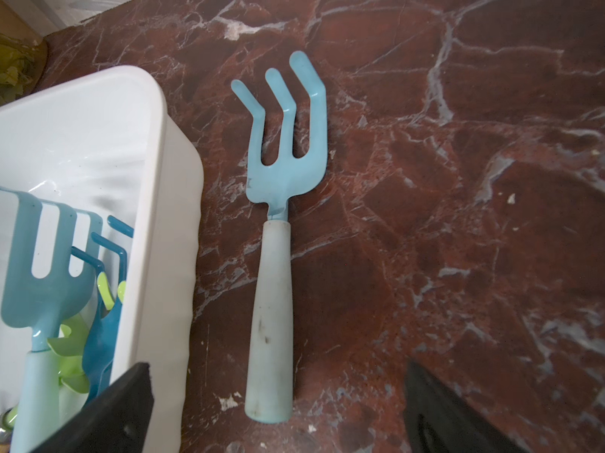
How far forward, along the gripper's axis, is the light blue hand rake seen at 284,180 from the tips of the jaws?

approx. 109 mm

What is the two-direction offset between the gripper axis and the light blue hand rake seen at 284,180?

right by 5 mm; up by 37 mm

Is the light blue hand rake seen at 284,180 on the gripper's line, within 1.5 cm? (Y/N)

N

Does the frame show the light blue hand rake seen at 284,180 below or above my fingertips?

above

